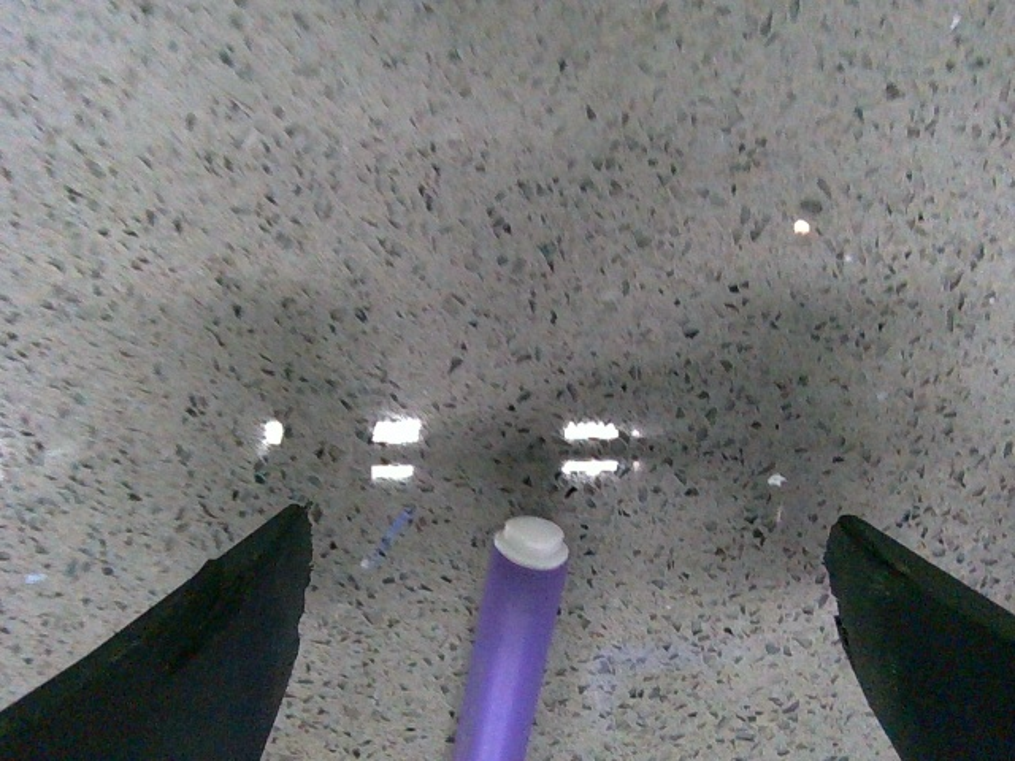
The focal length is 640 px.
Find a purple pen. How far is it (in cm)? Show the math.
Pixel: (527, 574)
Endpoints: (475, 634), (547, 650)
Size in pixels = √((547 - 475)² + (650 - 634)²) = 74 px
Actual size ≈ 1.4 cm
Depth = focal length × actual size / size in pixels = 640 × 1.4 / 74 = 12.1 cm
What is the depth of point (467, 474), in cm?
12.5
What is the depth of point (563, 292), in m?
0.120
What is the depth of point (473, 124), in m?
0.115
